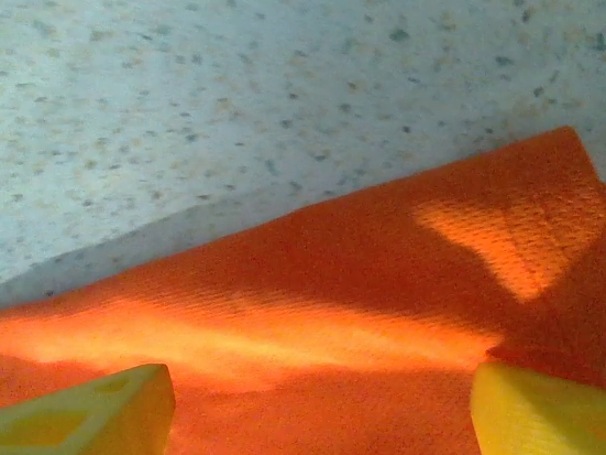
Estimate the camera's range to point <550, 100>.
8.7 cm

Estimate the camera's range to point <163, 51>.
12.5 cm

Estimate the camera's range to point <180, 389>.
13.6 cm

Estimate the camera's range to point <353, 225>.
10.2 cm

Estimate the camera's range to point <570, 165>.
8.1 cm

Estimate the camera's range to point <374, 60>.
10.1 cm

